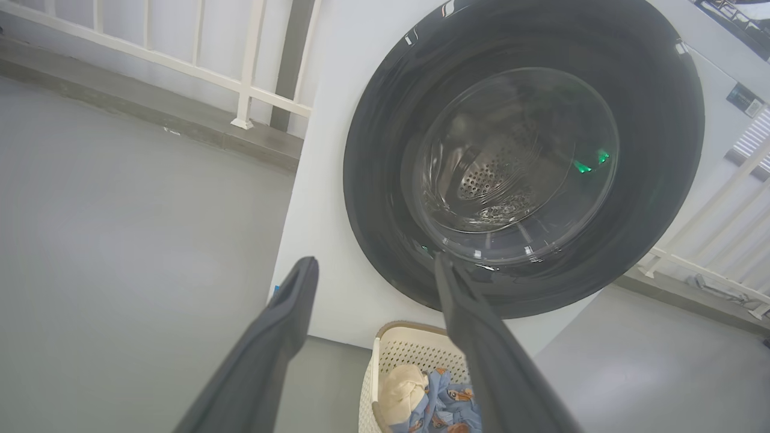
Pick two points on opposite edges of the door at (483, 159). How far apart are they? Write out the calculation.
Real span ≈ 46.9 cm
Opposite edges: (344, 159), (698, 159)
Span in the image = 698 - 344 = 354 px
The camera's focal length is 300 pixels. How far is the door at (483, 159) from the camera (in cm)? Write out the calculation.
Depth = focal length * real span / span in the image = 300 * 46.9 / 354 = 39.7 cm
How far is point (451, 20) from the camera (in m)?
0.313
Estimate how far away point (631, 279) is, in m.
1.533
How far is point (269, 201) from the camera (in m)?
1.013
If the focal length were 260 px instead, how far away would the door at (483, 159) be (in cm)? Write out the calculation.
Depth = focal length * real span / span in the image = 260 * 46.9 / 354 = 34.4 cm
